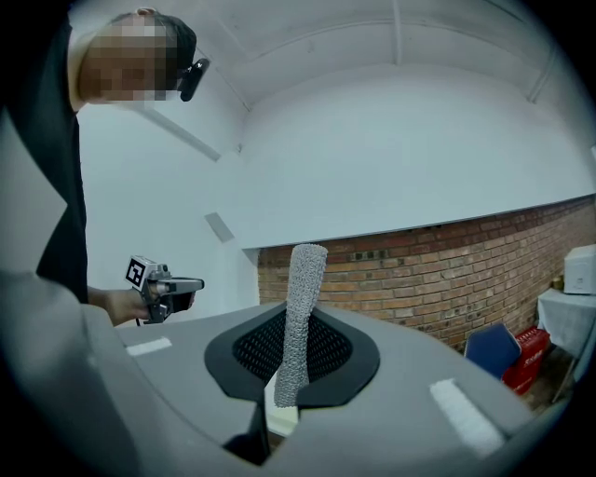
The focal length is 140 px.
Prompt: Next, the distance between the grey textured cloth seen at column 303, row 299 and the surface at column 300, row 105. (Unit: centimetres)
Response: 151.0 centimetres.

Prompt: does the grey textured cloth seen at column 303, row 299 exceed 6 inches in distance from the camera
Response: Nope.

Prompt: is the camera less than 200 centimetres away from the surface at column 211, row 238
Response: Yep.

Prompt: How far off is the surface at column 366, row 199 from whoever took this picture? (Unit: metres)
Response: 0.684 metres.

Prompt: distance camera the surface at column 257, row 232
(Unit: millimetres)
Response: 923 millimetres.

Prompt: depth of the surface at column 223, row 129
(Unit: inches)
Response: 39.0 inches.

